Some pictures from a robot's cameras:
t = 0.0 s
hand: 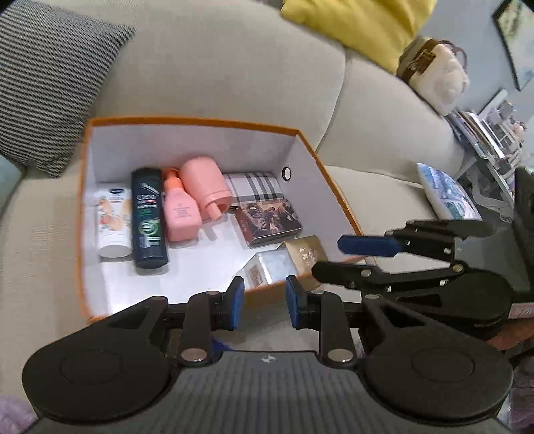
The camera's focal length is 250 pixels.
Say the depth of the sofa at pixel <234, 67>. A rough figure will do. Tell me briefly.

38 centimeters or so.

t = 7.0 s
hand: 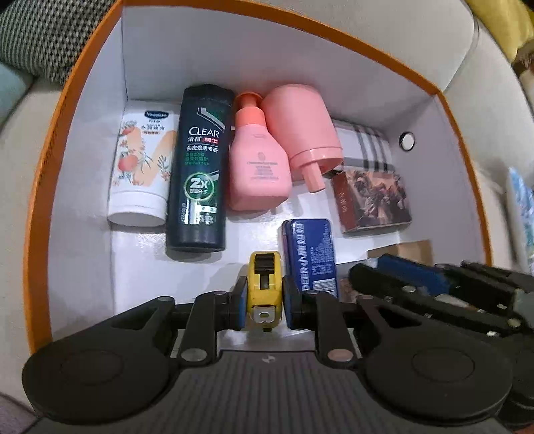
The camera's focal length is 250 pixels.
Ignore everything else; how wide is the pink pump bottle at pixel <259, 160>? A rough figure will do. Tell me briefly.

Close to 4 centimeters.

